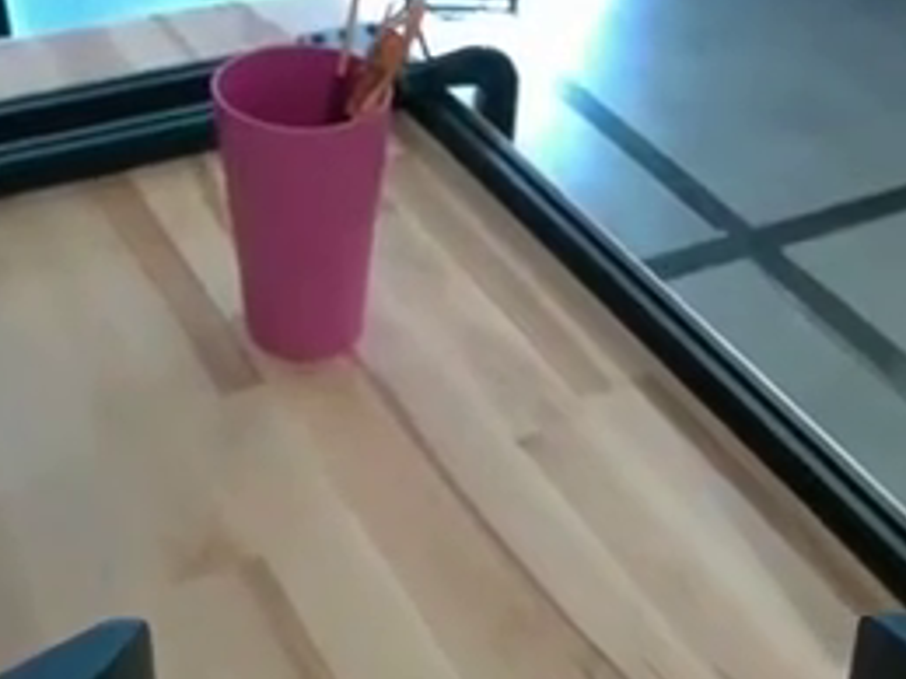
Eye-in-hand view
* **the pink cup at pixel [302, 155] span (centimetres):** 14
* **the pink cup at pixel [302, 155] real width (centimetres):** 6
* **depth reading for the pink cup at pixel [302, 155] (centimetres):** 47
